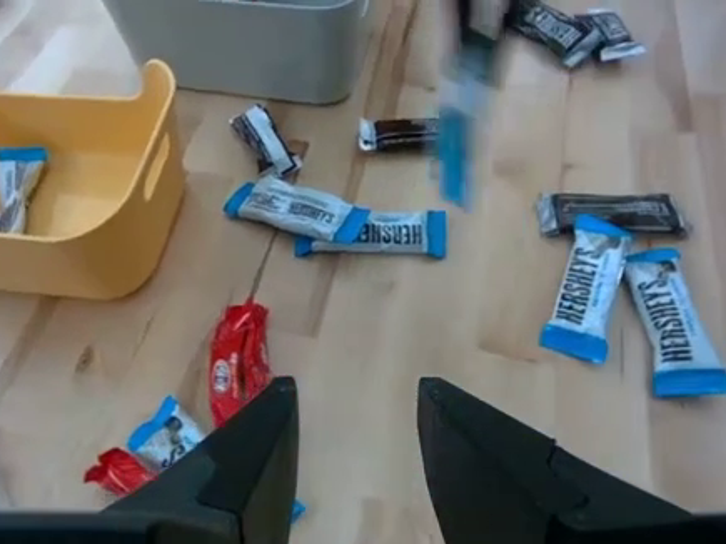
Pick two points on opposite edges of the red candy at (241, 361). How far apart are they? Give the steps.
Real size ≈ 3.0 cm
Edge pixels: (211, 363), (266, 360)
Size in the image = sqrt((266 - 211)^2 + (363 - 360)^2) = 55 px
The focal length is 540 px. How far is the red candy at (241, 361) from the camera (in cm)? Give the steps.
Distance = focal length * real size / size in the image = 540 * 3.0 / 55 = 29.5 cm
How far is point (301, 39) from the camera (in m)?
0.360
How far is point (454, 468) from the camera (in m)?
0.085
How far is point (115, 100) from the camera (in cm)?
35.1
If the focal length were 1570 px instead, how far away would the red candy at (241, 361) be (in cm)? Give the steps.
Distance = focal length * real size / size in the image = 1570 * 3.0 / 55 = 85.6 cm
